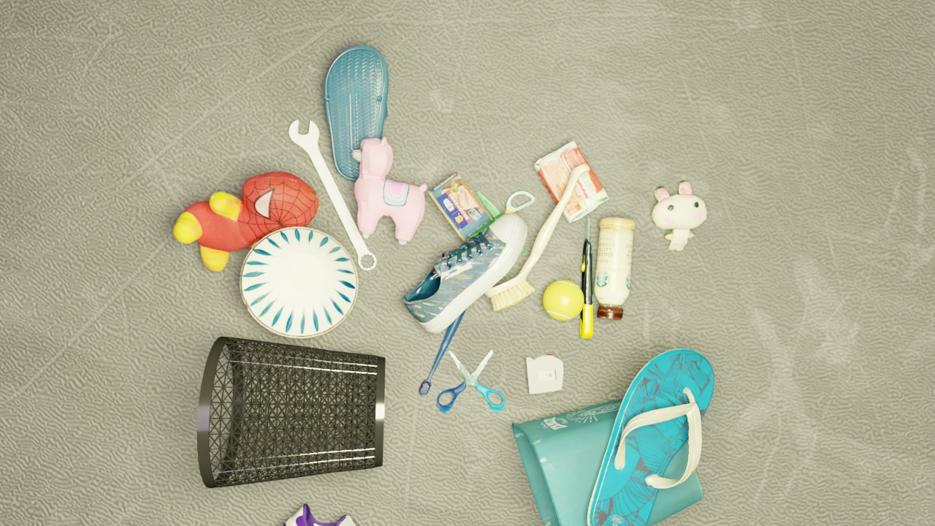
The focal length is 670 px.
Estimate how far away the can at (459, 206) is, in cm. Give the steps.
Edge pixels: (442, 181), (478, 230)
True size across the line of sight ≈ 9.7 cm
Apparent size = √((478 - 442)² + (230 - 181)²) = 61 px
Depth = focal length × true size / apparent size = 670 × 9.7 / 61 = 106.5 cm
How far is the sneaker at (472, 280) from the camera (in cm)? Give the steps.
Edge pixels: (415, 318), (524, 221)
True size across the line of sight ≈ 22.8 cm
Apparent size = √((524 - 415)² + (318 - 221)²) = 146 px
Depth = focal length × true size / apparent size = 670 × 22.8 / 146 = 104.6 cm
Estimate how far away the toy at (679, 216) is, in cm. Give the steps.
Edge pixels: (680, 182), (680, 250)
True size across the line of sight ≈ 11.1 cm
Apparent size = 250 - 182 = 68 px
Depth = focal length × true size / apparent size = 670 × 11.1 / 68 = 109.4 cm
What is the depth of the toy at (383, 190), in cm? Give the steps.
Edge pixels: (367, 138), (367, 238)
True size across the line of sight ≈ 15.7 cm
Apparent size = 238 - 138 = 100 px
Depth = focal length × true size / apparent size = 670 × 15.7 / 100 = 105.2 cm
